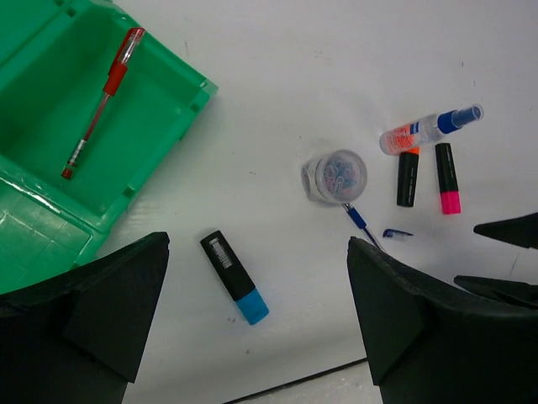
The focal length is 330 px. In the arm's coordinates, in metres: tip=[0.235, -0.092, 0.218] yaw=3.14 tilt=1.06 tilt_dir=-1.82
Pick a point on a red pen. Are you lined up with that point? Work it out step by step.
Red pen: pixel (118, 69)
Spot straight below the gripper: (184, 244)
Offset right in the picture ≈ -0.069 m
Offset up in the picture ≈ 0.150 m
Picture right, in the arm's axes = (cos(yaw), sin(yaw)) = (cos(3.14), sin(3.14)) = (-1.000, 0.002)
Picture up, in the arm's axes = (-sin(yaw), cos(yaw)) = (-0.002, -1.000)
Move = offset right × picture right + offset up × picture up = -0.069 × (-1.000, 0.002) + 0.150 × (-0.002, -1.000) = (0.069, -0.150) m
New position = tip + move = (0.235, -0.092) + (0.069, -0.150) = (0.304, -0.242) m
Length of the move = √(0.069² + (-0.150)²) = 0.165 m
Lined up (within 0.02 m)? 0.165 ≥ 0.02, so no
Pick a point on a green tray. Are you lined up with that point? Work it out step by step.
Green tray: pixel (59, 48)
Spot straight below the gripper: (184, 244)
Offset right in the picture ≈ -0.110 m
Offset up in the picture ≈ 0.145 m
Picture right, in the arm's axes = (cos(yaw), sin(yaw)) = (cos(3.14), sin(3.14)) = (-1.000, 0.002)
Picture up, in the arm's axes = (-sin(yaw), cos(yaw)) = (-0.002, -1.000)
Move = offset right × picture right + offset up × picture up = -0.110 × (-1.000, 0.002) + 0.145 × (-0.002, -1.000) = (0.110, -0.145) m
New position = tip + move = (0.235, -0.092) + (0.110, -0.145) = (0.345, -0.237) m
Length of the move = √(0.110² + (-0.145)²) = 0.182 m
Lined up (within 0.02 m)? 0.182 ≥ 0.02, so no
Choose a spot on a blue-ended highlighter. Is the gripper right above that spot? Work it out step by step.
Blue-ended highlighter: pixel (234, 277)
Spot straight below the gripper: (184, 244)
Offset right in the picture ≈ 0.049 m
Offset up in the picture ≈ -0.033 m
Picture right, in the arm's axes = (cos(yaw), sin(yaw)) = (cos(3.14), sin(3.14)) = (-1.000, 0.002)
Picture up, in the arm's axes = (-sin(yaw), cos(yaw)) = (-0.002, -1.000)
Move = offset right × picture right + offset up × picture up = 0.049 × (-1.000, 0.002) + (-0.033) × (-0.002, -1.000) = (-0.049, 0.033) m
New position = tip + move = (0.235, -0.092) + (-0.049, 0.033) = (0.186, -0.059) m
Length of the move = √((-0.049)² + 0.033²) = 0.059 m
Lined up (within 0.02 m)? 0.059 ≥ 0.02, so no
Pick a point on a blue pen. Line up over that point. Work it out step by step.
Blue pen: pixel (357, 219)
Spot straight below the gripper: (184, 244)
Offset right in the picture ≈ 0.210 m
Offset up in the picture ≈ 0.033 m
Picture right, in the arm's axes = (cos(yaw), sin(yaw)) = (cos(3.14), sin(3.14)) = (-1.000, 0.002)
Picture up, in the arm's axes = (-sin(yaw), cos(yaw)) = (-0.002, -1.000)
Move = offset right × picture right + offset up × picture up = 0.210 × (-1.000, 0.002) + 0.033 × (-0.002, -1.000) = (-0.210, -0.033) m
New position = tip + move = (0.235, -0.092) + (-0.210, -0.033) = (0.025, -0.125) m
Length of the move = √((-0.210)² + (-0.033)²) = 0.213 m
Lined up already (within 0.02 m)? 0.213 ≥ 0.02, so no
